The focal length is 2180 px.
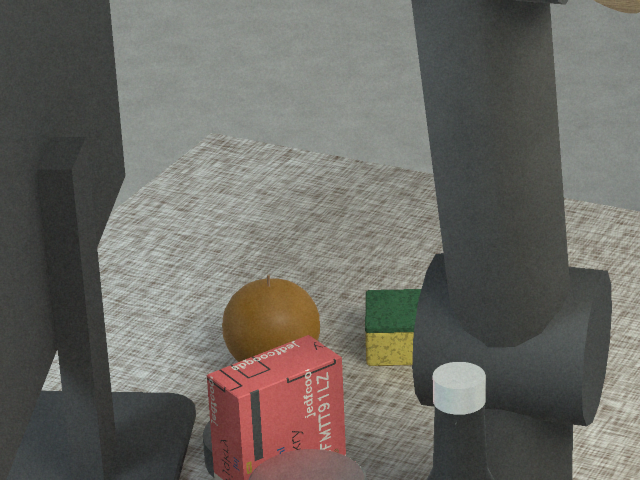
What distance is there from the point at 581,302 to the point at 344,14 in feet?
10.999

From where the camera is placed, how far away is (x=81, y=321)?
1.614m

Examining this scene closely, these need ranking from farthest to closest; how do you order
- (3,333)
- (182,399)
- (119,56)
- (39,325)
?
(119,56) > (182,399) > (39,325) > (3,333)

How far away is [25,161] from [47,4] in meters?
0.133

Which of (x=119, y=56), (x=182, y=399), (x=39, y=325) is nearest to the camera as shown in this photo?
(x=39, y=325)

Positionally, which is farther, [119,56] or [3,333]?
[119,56]

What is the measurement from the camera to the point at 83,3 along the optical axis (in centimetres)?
171.6

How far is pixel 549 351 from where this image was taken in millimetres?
1444

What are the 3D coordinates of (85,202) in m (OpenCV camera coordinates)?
(-0.172, -0.028, 1.603)

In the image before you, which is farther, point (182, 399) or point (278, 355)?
point (182, 399)

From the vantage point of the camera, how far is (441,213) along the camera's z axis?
55.17 inches

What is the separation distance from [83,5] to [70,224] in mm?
223

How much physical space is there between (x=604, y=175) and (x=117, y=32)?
1241mm

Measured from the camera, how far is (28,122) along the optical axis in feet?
5.042

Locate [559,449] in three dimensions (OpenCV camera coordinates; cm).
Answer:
(16.6, 14.5, 151.4)

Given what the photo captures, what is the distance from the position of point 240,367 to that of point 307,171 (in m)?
0.693

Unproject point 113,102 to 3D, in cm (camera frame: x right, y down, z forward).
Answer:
(-17.4, -11.6, 183.9)

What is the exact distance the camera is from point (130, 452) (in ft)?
5.642

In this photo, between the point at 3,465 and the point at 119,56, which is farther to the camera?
the point at 119,56

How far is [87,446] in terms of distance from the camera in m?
1.666

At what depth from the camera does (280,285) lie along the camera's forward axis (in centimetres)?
181.6

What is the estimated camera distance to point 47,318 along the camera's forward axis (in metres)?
1.600

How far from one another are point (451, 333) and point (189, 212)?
68.7 cm
